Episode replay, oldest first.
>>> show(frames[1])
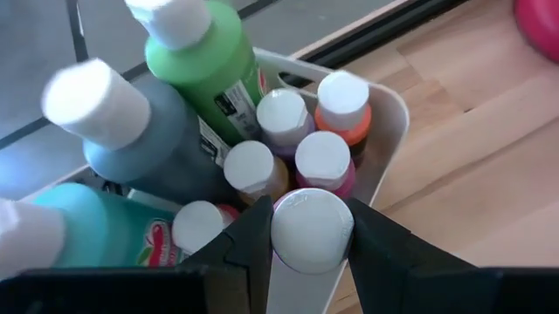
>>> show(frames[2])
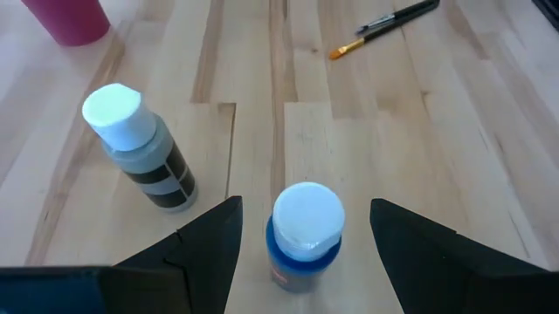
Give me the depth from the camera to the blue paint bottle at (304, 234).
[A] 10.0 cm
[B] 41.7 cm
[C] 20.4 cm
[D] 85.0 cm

A

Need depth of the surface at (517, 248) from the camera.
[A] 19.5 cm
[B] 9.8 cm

A

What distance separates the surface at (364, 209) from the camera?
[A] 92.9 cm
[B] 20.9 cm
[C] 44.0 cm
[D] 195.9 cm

B

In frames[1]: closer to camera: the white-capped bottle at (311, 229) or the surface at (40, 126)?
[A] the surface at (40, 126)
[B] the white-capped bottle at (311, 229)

B

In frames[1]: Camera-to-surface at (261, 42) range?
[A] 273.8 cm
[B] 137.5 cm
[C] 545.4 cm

B

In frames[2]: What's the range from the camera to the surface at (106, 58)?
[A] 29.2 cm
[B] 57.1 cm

A

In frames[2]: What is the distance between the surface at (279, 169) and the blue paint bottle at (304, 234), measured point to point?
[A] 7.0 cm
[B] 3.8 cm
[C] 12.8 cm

C

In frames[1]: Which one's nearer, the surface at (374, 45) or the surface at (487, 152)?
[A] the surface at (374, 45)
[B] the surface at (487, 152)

B

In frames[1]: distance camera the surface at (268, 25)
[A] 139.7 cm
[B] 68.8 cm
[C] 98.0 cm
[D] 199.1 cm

A

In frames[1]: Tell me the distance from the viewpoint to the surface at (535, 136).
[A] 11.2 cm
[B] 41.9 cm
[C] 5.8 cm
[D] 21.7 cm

D

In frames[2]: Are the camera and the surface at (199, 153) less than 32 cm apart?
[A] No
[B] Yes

B

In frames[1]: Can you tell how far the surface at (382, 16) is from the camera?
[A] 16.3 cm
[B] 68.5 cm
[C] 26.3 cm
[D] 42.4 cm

C

